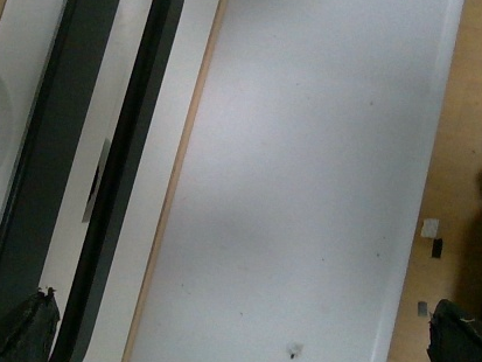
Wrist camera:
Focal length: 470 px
Relative to the jaws, the side-to-side position of the handle at (118, 133) is 3.6 cm left.
For the fingertips to be even with the handle at (118, 133), the arm must advance 7.8 cm.
In the gripper frame, the vertical correction needed to align with the handle at (118, 133) is 0.6 cm up.
